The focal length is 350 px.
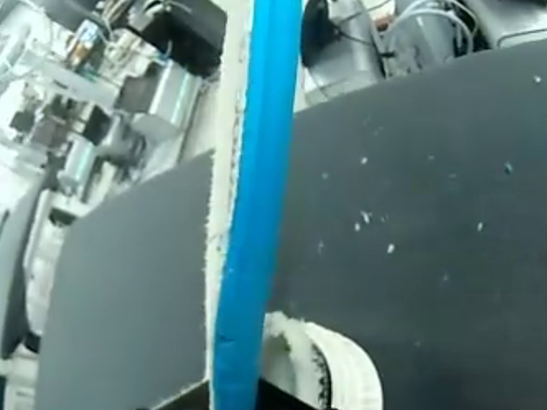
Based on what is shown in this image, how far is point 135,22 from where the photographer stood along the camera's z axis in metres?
1.83

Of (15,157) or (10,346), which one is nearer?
(10,346)

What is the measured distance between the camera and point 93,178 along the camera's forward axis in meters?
2.78

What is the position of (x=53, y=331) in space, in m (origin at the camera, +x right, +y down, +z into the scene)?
(-0.343, 0.190, 0.439)

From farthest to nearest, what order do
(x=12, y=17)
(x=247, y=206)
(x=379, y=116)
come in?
(x=12, y=17)
(x=379, y=116)
(x=247, y=206)

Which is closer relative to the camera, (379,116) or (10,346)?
(379,116)

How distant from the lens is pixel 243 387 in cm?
7.0

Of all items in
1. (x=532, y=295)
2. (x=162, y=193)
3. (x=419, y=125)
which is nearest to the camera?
(x=532, y=295)

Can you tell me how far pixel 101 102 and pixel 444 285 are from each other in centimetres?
216.2

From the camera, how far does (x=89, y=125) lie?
2057mm

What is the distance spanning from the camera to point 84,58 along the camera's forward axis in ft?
6.29

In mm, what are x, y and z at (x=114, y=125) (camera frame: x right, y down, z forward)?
(-1003, -540, 2049)

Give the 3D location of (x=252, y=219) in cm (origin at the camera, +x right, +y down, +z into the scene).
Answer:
(-0.4, 0.3, 6.4)

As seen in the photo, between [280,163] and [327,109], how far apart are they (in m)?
0.20

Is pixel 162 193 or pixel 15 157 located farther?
pixel 15 157

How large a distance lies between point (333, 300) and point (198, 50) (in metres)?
2.07

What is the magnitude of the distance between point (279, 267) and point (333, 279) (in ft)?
0.13

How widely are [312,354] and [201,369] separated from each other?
0.420 feet

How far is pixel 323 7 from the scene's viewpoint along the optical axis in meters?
0.93

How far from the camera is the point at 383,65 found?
2.961 ft

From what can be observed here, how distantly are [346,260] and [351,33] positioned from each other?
946 millimetres

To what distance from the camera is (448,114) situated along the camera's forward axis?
183 millimetres

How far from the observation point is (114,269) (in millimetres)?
365
